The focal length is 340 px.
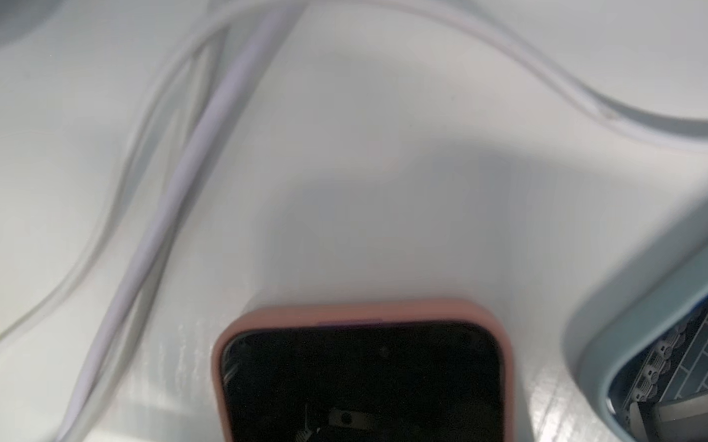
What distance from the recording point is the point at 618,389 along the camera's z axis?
2.79 inches

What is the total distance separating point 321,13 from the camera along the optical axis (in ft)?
0.243

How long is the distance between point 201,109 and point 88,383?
0.265 ft

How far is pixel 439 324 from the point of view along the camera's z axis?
73 mm

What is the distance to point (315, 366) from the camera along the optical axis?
80 mm

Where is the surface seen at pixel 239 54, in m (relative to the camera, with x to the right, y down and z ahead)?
(-0.024, -0.033, 0.078)

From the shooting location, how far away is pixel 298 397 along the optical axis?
0.266 feet

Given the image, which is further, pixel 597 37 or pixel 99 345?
pixel 99 345

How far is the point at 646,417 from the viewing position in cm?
6.9

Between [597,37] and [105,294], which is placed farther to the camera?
[105,294]

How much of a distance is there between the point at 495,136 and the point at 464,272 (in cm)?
2.9

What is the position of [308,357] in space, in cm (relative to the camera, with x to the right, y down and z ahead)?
(-1.1, 3.1, 8.0)

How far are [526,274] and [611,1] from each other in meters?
0.052

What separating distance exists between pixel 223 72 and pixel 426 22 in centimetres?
4.4

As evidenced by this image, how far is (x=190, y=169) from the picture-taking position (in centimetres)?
8.3

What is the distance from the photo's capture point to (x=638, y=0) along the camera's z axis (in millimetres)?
65

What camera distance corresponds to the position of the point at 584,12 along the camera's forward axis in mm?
66

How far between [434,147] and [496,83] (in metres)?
0.017

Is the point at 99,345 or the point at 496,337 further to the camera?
the point at 99,345

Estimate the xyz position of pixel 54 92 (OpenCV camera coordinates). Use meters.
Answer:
(-0.068, -0.027, 0.085)
